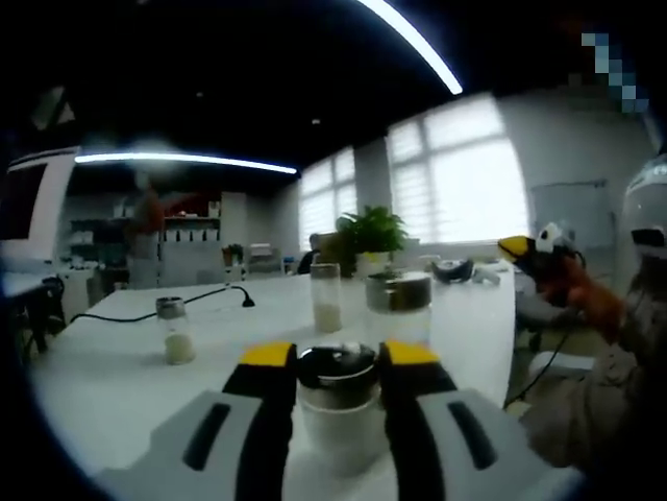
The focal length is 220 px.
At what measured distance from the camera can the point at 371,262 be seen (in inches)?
37.95

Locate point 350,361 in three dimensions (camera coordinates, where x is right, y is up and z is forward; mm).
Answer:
(6, -56, 98)

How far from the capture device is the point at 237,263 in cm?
295.0

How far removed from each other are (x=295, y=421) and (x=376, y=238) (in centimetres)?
95.2

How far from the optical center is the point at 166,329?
0.671ft

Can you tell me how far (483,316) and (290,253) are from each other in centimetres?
467.0

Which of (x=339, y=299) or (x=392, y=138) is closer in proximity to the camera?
(x=339, y=299)

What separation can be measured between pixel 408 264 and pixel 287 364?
1.194m

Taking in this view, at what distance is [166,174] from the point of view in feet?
11.928

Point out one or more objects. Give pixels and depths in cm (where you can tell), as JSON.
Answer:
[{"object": "white table", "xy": [115, 365]}, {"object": "seasoning bottle", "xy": [340, 403], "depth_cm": 8.7}, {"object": "potted plant", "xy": [372, 236], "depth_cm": 104.9}, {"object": "black cable", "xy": [130, 318]}]

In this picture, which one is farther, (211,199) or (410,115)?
(211,199)

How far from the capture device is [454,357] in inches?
9.01

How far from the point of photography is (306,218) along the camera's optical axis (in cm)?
439.1

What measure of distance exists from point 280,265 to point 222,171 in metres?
3.483

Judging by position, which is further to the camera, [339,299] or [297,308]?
[297,308]

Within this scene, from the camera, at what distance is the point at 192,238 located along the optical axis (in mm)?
4106

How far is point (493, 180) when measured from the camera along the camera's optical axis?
1841 millimetres

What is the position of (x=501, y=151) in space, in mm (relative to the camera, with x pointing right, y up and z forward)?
(1776, 1043, 1718)
